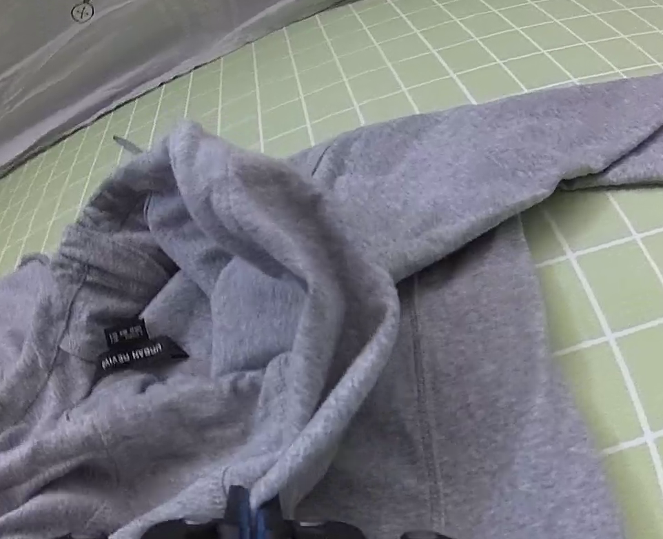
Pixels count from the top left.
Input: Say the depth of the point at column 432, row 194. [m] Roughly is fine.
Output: Approximately 0.25 m.
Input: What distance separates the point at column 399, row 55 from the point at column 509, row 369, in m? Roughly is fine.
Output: Approximately 0.30 m.
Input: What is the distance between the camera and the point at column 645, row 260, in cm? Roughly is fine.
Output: Approximately 21 cm.
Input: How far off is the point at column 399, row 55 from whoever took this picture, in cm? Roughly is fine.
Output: Approximately 40 cm.
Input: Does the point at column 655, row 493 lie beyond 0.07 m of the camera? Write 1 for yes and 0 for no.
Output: 1
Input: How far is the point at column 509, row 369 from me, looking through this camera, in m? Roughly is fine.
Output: Approximately 0.19 m.
